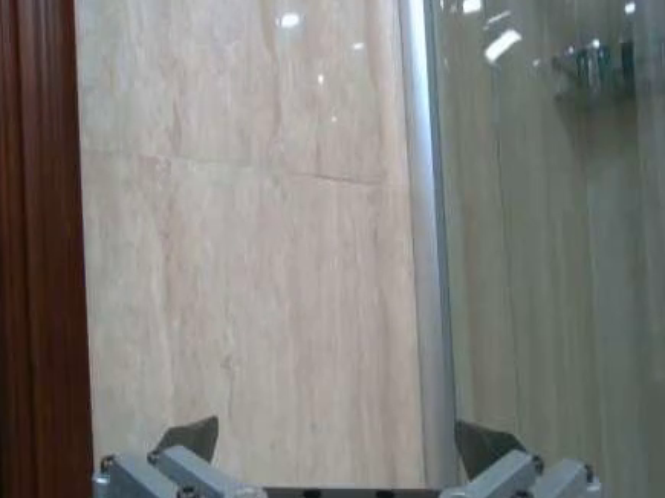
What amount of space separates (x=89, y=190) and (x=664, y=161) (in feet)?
2.010

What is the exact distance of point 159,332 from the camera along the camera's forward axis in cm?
46.3

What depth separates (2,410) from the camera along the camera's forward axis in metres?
0.360

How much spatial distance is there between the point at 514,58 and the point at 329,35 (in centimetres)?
26.1

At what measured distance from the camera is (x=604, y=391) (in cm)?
62.0

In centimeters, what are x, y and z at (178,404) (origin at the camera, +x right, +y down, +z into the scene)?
(-15.0, 11.2, 46.9)

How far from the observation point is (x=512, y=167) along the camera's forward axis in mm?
704

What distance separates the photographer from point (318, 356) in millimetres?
601

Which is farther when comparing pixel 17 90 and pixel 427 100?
pixel 427 100

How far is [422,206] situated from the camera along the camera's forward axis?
0.753 meters

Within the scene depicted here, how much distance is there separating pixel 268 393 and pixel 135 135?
0.245 m

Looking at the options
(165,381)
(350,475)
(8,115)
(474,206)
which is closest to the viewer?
(8,115)

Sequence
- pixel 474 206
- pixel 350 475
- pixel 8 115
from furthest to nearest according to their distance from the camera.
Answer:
pixel 474 206, pixel 350 475, pixel 8 115

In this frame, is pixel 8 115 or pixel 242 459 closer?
pixel 8 115

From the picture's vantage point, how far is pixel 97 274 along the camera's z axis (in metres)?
0.427

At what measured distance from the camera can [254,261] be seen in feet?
1.790

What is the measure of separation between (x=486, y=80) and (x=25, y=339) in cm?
62.9

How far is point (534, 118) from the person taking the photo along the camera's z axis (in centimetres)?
68.7

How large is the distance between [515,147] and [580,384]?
0.250 meters

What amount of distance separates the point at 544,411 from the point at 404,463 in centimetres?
19.4

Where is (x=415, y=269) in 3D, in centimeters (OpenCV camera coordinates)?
(12.1, 2.4, 75.0)

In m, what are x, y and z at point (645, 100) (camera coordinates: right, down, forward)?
(0.365, -0.130, 0.598)
